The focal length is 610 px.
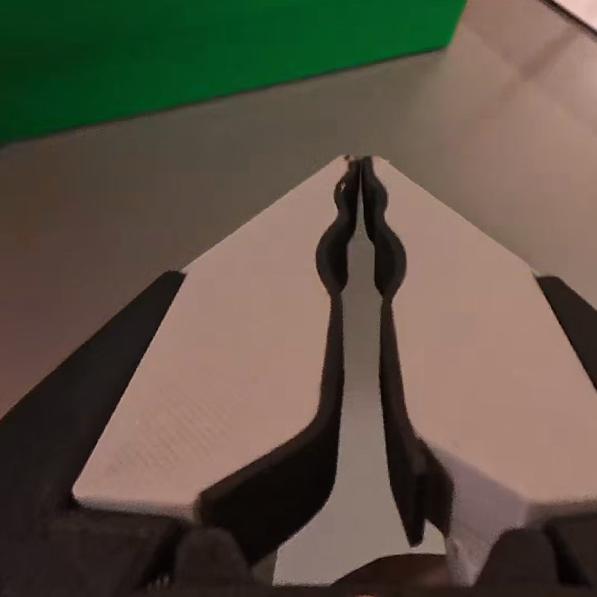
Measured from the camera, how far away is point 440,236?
0.335 feet

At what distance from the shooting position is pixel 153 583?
0.211 feet

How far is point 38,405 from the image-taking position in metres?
0.08

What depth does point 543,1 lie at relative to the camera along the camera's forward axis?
0.34m

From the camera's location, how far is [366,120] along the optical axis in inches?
11.81

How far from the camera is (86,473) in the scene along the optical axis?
7.2 centimetres

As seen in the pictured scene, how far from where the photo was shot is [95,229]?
27.3 cm
